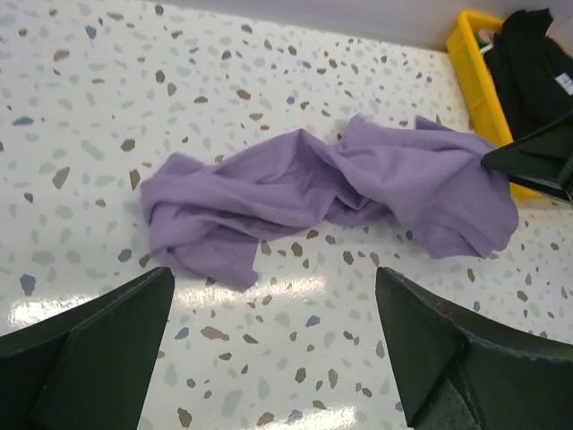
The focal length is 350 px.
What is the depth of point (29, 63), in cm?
41.0
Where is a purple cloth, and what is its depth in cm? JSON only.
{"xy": [208, 214], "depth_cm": 38.8}
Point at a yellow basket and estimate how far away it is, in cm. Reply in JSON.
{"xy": [474, 78], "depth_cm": 62.0}
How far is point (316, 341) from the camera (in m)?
0.406
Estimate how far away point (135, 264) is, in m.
0.371
